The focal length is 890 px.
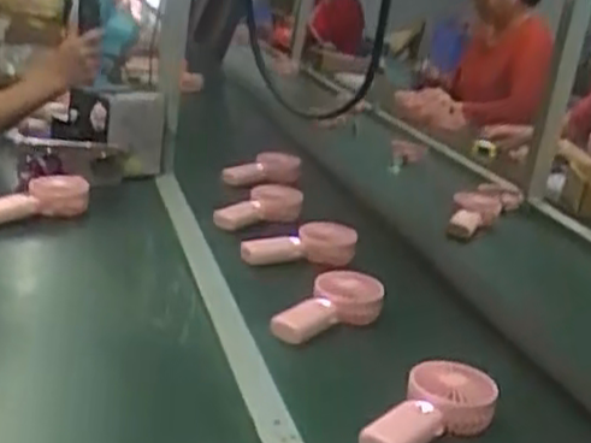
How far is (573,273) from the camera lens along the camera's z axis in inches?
64.56

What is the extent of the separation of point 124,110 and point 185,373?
551mm

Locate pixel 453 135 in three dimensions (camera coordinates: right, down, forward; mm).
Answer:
(424, -232, 2430)

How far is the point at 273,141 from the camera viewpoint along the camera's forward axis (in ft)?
6.47

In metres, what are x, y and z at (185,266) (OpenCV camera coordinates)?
(-0.148, 0.061, 1.199)

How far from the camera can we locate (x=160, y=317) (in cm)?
115.9

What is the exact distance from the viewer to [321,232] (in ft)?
4.29

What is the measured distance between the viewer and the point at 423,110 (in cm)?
240.5

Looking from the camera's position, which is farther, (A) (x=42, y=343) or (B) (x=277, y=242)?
(B) (x=277, y=242)

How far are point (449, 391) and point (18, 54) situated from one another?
143.9cm

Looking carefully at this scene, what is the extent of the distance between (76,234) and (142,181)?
0.23 meters

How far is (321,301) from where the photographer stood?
1.08m

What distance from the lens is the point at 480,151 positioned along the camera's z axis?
2195 millimetres

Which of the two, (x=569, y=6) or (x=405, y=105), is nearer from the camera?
(x=569, y=6)

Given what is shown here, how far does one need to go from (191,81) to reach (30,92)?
73.6cm

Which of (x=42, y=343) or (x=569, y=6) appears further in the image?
(x=569, y=6)

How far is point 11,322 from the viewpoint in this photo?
976 millimetres

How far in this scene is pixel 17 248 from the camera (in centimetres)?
119.5

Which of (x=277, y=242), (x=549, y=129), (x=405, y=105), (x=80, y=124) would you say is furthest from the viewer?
(x=405, y=105)

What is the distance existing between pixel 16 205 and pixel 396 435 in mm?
671

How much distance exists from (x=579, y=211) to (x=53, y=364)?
109.7 centimetres

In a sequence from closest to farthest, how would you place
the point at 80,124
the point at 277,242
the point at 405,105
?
1. the point at 277,242
2. the point at 80,124
3. the point at 405,105

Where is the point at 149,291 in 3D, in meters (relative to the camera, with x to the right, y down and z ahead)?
(-0.194, 0.094, 1.184)
